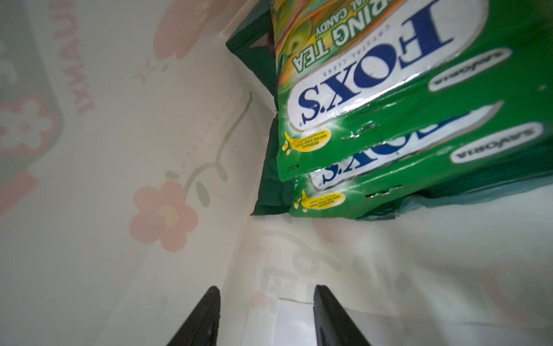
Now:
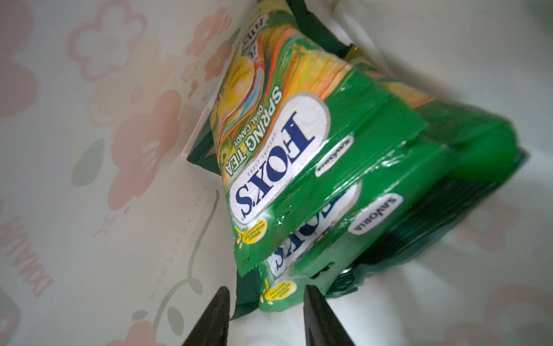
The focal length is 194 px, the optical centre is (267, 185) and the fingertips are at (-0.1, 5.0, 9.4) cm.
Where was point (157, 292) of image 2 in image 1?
[187, 163]
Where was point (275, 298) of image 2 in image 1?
[313, 207]
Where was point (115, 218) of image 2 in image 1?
[154, 70]
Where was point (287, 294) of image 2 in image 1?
[328, 206]
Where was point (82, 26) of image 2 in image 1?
out of view
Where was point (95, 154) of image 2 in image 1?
out of view
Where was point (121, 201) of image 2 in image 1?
[164, 53]
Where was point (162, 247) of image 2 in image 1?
[195, 123]
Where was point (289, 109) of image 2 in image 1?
out of view
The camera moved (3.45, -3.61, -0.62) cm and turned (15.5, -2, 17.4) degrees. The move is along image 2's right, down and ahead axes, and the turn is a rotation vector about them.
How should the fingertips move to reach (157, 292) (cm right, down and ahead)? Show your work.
Match in image 1: (187, 163)
Lens distortion: small, but non-square pixels can throw off triangulation
Depth by eye ≈ 14.9 cm
Right of the camera ≈ -8.4 cm
Down from the camera ≈ 7.6 cm
Offset = (right, down, depth) - fingertips = (-8.4, 7.6, 14.9) - (-0.1, 5.0, 9.4) = (-8.3, 2.6, 5.5) cm
If I closed now, would that point be between the fingertips? no
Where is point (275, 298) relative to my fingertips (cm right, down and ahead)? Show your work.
Match in image 1: (313, 207)
Lens distortion: small, but non-square pixels can throw off triangulation
Depth by eye ≈ 12.0 cm
Right of the camera ≈ 0.5 cm
Down from the camera ≈ 6.5 cm
Offset = (right, down, depth) - fingertips = (0.5, 6.5, 12.0) - (-0.1, 5.0, 9.4) = (0.6, 1.5, 2.6) cm
If I closed now, would that point be between the fingertips? no
